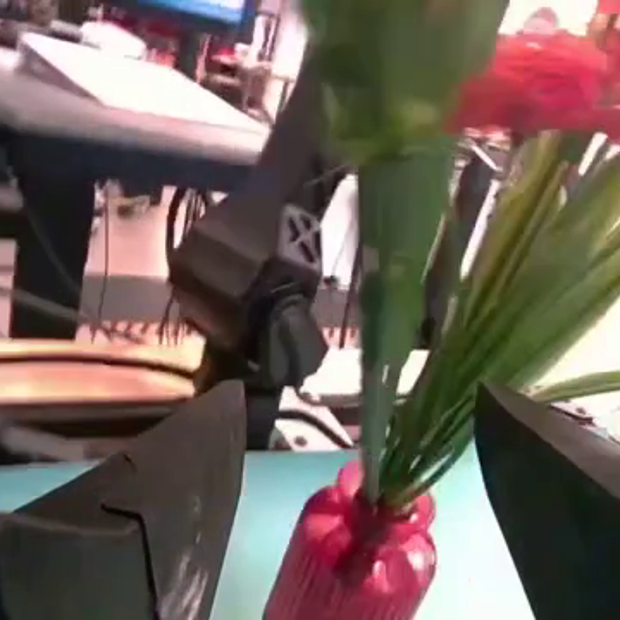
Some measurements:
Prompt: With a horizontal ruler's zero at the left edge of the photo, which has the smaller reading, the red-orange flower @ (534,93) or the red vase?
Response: the red vase

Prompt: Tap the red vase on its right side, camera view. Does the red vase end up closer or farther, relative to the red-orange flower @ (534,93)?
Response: farther

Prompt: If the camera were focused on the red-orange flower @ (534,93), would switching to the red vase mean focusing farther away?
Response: yes

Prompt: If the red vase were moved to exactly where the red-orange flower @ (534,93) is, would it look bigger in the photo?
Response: yes

